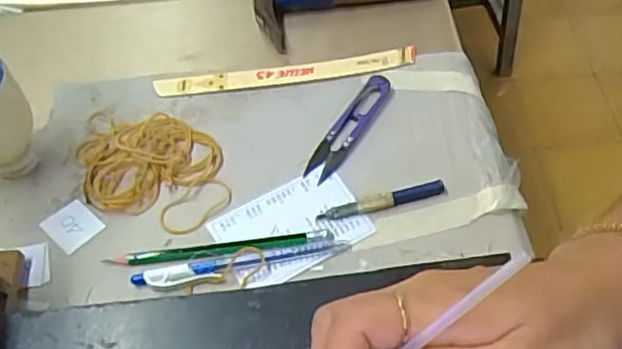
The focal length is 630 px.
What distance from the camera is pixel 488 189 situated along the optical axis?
425mm

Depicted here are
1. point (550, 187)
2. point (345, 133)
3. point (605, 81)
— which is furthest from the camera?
point (605, 81)

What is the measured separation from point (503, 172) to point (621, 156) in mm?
1049

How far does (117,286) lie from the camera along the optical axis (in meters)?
0.397

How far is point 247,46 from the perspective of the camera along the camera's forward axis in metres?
0.509

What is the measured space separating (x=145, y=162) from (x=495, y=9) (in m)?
1.263

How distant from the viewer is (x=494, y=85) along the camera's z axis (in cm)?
144.9

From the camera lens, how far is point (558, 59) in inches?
59.16

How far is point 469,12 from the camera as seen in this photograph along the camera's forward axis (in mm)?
1432

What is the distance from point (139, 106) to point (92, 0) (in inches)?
5.73

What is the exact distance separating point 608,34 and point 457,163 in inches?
51.89

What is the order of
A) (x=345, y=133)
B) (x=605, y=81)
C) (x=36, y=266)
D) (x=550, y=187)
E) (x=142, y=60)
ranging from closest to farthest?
1. (x=36, y=266)
2. (x=345, y=133)
3. (x=142, y=60)
4. (x=550, y=187)
5. (x=605, y=81)

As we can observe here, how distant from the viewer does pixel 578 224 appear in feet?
4.082

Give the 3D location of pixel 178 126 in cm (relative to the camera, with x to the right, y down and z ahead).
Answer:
(-9.8, -3.6, 46.3)

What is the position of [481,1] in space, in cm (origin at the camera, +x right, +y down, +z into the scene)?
(38.9, -39.6, 143.1)

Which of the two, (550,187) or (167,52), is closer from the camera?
(167,52)

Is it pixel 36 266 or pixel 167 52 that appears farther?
pixel 167 52

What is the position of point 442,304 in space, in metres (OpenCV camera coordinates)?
(0.049, 0.048, 0.232)

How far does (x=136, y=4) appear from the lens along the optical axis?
55.7cm

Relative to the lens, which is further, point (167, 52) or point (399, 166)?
point (167, 52)

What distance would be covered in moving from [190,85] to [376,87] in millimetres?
144

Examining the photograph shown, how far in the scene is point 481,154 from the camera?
44.0cm

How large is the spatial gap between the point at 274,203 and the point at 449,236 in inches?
4.72
